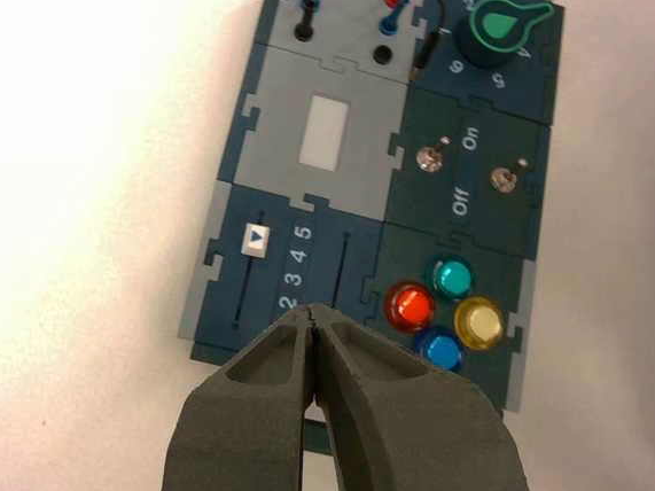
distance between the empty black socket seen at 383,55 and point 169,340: 0.259 meters
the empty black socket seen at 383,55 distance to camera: 0.348 meters
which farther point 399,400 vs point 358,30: point 358,30
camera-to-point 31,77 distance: 0.375 meters
